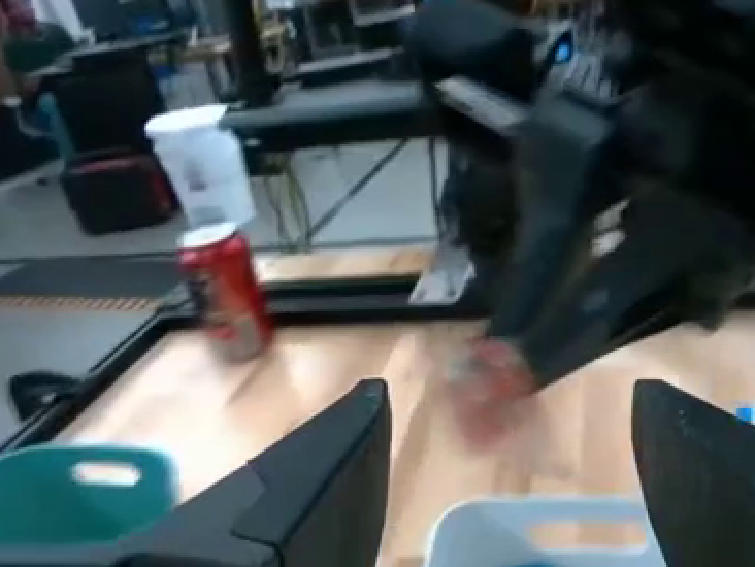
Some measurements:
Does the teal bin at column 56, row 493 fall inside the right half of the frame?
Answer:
No.
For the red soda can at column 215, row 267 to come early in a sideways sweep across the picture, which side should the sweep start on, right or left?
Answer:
Left.
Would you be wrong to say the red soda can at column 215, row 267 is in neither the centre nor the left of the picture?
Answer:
Yes.
